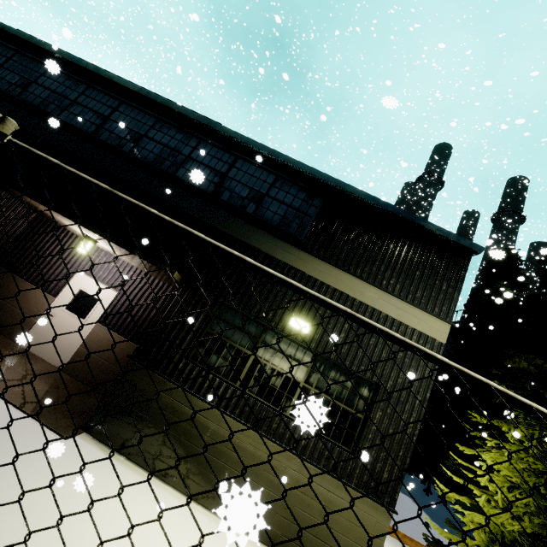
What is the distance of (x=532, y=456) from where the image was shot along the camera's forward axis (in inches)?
272

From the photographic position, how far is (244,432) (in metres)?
5.45

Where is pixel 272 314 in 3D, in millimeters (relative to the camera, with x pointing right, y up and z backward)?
(-29, -940, -6199)

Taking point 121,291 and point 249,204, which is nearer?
point 249,204

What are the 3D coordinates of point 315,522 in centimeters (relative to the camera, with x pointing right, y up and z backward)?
(78, -461, -506)

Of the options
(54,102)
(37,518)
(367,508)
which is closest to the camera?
(37,518)

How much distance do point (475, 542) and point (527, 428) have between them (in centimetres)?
319

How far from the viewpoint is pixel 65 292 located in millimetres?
8125

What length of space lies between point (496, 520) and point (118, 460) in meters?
8.69

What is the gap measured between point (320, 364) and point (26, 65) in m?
12.1

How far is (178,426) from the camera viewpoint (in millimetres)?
5414

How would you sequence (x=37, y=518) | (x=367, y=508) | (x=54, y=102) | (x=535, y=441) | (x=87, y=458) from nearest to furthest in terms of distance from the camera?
1. (x=37, y=518)
2. (x=87, y=458)
3. (x=367, y=508)
4. (x=535, y=441)
5. (x=54, y=102)

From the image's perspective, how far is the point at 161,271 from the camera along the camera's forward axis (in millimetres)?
6113

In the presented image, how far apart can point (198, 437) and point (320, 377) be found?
9.02 feet

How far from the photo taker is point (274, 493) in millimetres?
5160

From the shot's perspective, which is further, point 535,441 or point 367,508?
point 535,441

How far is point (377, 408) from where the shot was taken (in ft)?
18.7

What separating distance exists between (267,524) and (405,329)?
4722 millimetres

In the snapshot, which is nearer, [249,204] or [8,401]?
[8,401]

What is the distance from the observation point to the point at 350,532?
199 inches

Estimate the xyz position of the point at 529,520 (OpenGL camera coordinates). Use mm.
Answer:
(5923, -5725, -6328)

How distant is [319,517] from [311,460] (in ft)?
3.03

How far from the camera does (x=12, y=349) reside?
7078 millimetres
